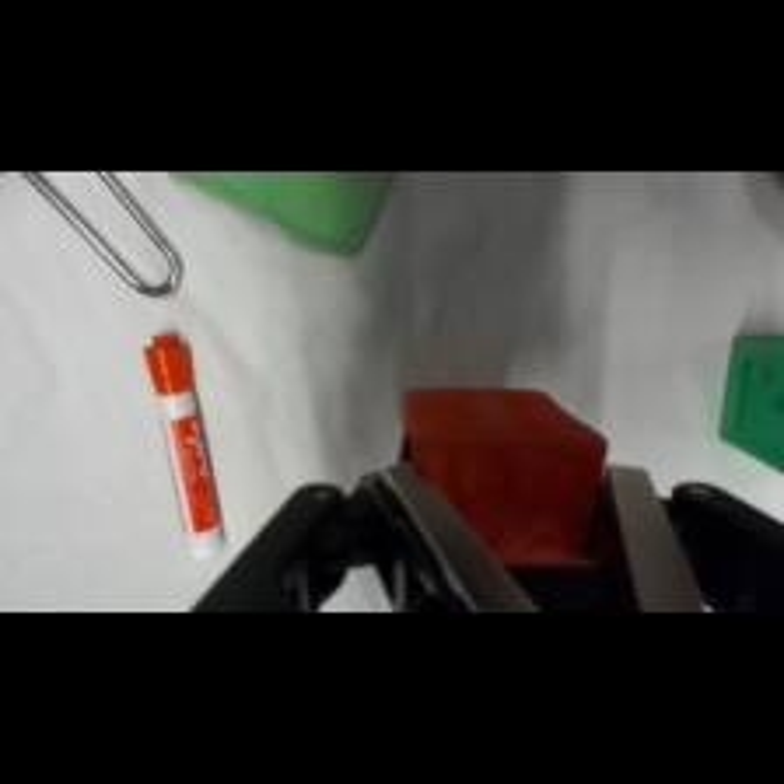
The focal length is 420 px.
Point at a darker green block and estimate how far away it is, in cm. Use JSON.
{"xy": [754, 421], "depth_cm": 20.5}
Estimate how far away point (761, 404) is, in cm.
20.0
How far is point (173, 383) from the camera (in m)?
0.209
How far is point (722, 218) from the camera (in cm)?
19.5
